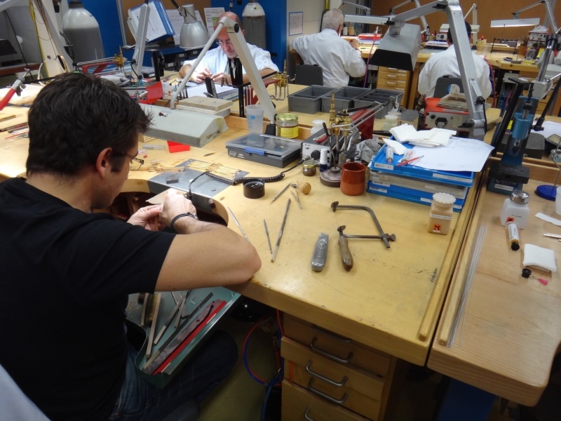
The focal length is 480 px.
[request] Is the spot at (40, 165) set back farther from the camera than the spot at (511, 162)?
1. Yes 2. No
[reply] 2. No
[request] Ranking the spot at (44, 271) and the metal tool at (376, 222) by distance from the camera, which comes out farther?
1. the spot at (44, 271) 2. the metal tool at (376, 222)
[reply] 2. the metal tool at (376, 222)
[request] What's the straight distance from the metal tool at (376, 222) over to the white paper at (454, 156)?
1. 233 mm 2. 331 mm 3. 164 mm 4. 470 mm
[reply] 2. 331 mm
